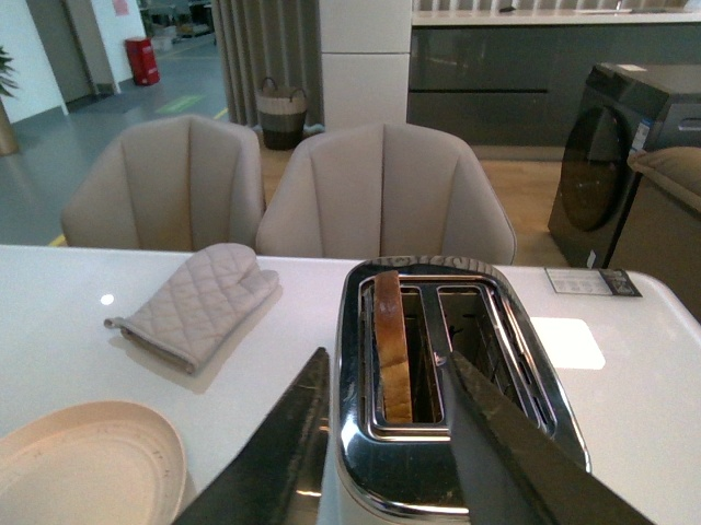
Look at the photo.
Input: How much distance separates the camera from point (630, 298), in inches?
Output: Roughly 26.9 inches
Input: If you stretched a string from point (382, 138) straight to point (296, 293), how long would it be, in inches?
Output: Roughly 15.5 inches
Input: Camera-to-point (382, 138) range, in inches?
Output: Roughly 35.1 inches
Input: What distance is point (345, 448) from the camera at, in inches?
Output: Roughly 10.0 inches
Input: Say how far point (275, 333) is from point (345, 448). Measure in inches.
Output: Roughly 14.9 inches
